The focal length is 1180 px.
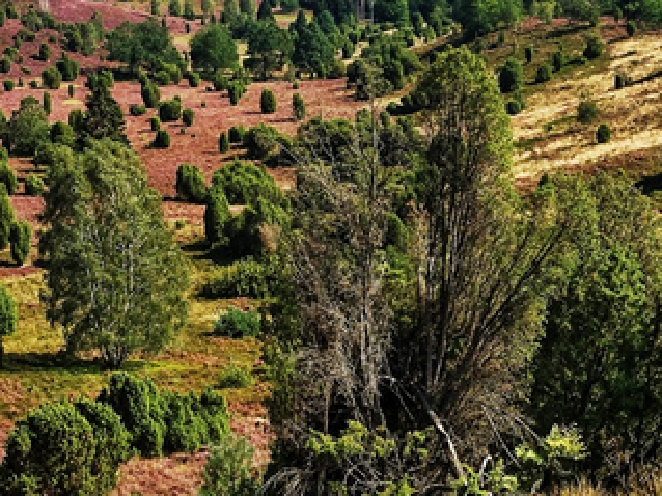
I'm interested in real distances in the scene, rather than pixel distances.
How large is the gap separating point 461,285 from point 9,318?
30138mm

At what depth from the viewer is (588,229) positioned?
27.4 meters

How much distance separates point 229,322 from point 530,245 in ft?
109

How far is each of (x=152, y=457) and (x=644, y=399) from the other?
13.8 m

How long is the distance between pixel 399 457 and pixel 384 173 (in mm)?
3421

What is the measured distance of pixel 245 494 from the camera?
51.7 ft

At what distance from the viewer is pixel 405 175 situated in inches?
584

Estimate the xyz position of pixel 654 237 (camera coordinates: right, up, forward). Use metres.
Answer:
(8.38, 0.33, 34.69)

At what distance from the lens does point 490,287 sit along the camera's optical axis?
49.6 ft

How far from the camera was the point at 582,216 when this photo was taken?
21045 millimetres

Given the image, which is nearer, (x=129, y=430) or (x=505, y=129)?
(x=505, y=129)

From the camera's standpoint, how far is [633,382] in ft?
70.7

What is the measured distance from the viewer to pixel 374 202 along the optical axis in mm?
14724

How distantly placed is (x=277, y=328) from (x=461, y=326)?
10.8ft

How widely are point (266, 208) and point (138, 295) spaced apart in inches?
707

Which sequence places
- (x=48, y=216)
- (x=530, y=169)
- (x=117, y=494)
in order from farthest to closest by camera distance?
(x=530, y=169) > (x=48, y=216) > (x=117, y=494)

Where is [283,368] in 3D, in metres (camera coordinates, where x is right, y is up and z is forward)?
(-0.71, -1.57, 15.71)

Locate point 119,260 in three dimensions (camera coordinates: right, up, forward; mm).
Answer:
(-7630, -456, 41495)

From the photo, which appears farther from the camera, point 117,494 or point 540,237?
point 117,494

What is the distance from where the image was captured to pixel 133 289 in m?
41.4

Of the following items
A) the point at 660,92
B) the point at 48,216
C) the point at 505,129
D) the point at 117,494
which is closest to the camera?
the point at 505,129

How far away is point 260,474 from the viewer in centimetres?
1784

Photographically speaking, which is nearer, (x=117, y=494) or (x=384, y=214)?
(x=384, y=214)
